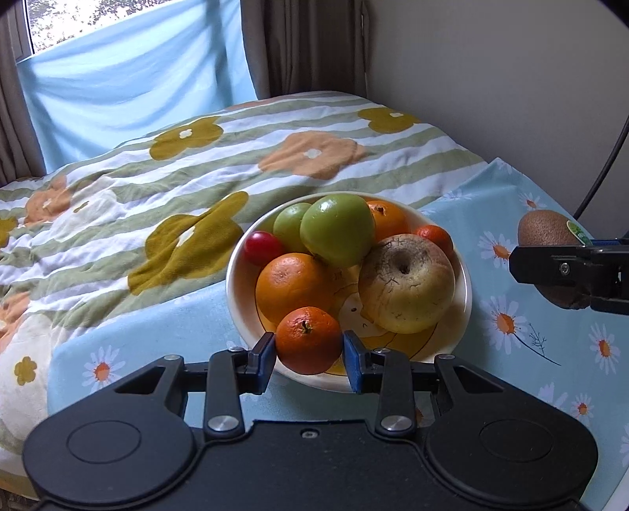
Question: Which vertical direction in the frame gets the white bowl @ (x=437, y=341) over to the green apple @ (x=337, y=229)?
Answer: up

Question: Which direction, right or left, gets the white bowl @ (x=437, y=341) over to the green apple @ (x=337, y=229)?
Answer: left

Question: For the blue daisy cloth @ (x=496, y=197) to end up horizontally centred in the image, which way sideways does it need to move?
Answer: left

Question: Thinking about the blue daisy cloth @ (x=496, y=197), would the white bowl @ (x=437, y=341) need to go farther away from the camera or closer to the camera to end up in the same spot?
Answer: farther

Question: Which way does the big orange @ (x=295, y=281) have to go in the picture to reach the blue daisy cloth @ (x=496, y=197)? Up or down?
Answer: up

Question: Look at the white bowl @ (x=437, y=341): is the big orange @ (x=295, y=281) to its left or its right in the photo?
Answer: left

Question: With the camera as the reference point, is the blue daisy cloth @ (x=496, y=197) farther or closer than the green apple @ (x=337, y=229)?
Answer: farther

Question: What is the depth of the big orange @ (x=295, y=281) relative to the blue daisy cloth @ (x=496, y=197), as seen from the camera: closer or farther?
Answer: closer

